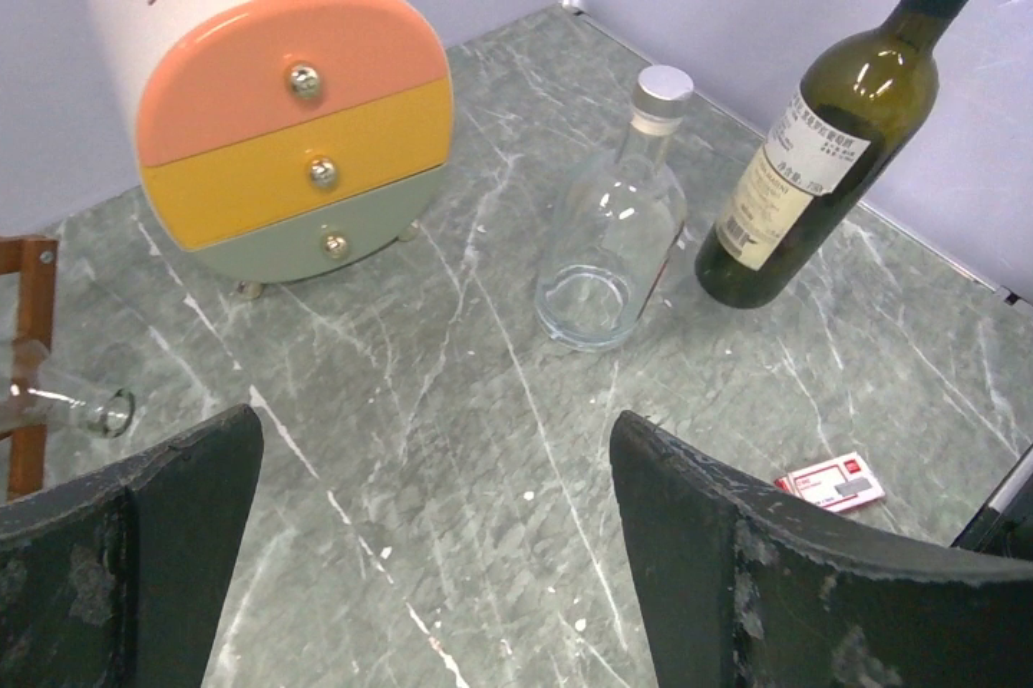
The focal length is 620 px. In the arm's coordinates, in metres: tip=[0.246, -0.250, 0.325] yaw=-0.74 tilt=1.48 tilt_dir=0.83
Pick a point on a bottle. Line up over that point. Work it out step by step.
Bottle: at (860, 106)
Spot straight below the gripper: (423, 639)
Gap right in the image ≈ 0.241 m
Gap up in the image ≈ 0.251 m
Image right, in the arm's axes = (cos(yaw), sin(yaw)) = (cos(-0.74), sin(-0.74)) = (0.738, -0.674)
Image up, in the arm's axes = (-sin(yaw), cos(yaw)) = (0.674, 0.738)
Move = gap right · image right + gap up · image up = 0.241 · (0.738, -0.674) + 0.251 · (0.674, 0.738) = (0.347, 0.023) m
New position = tip + move = (0.246, -0.250) + (0.347, 0.023) = (0.593, -0.227) m
Distance to move = √(0.347² + 0.023²) = 0.348 m
Lined up already (within 0.02 m)? 0.348 ≥ 0.02, so no
